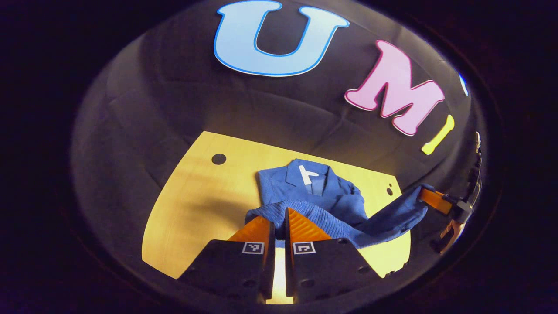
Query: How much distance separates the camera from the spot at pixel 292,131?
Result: ~48.4 centimetres
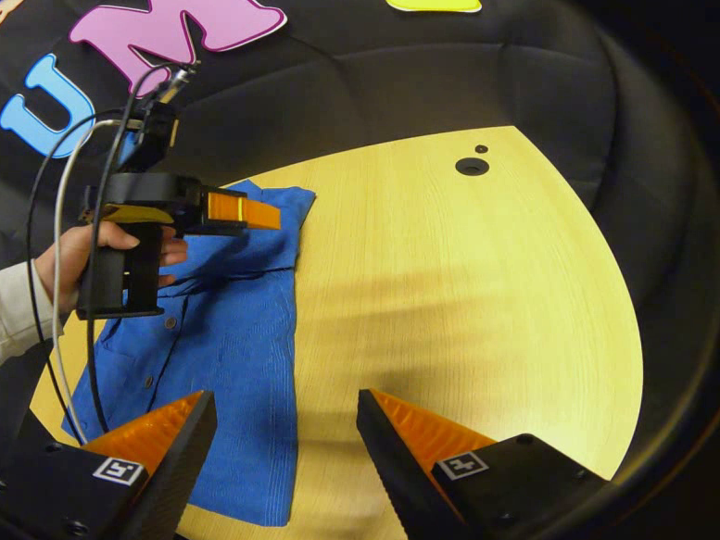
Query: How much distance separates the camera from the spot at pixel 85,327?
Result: ~43.5 centimetres
